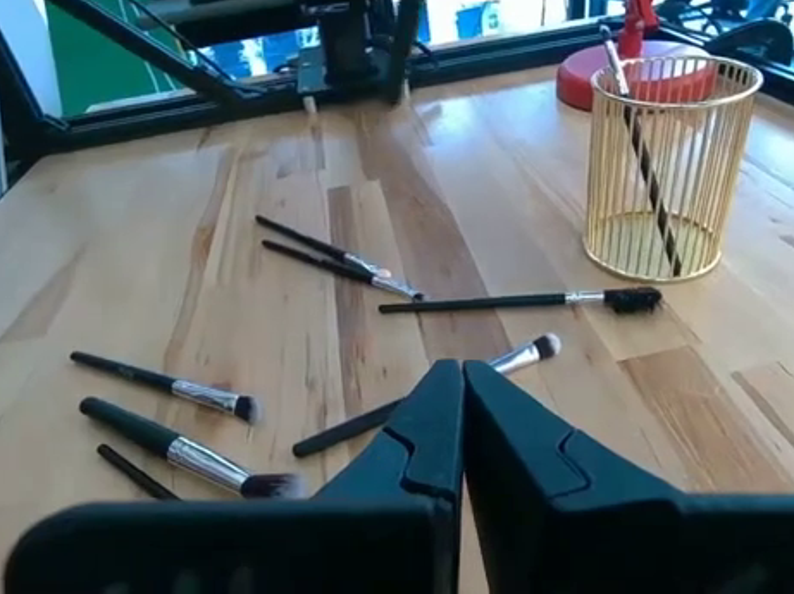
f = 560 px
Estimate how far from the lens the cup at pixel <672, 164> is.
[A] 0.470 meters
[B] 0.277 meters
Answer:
B
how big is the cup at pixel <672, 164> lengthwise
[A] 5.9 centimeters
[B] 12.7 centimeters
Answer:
B
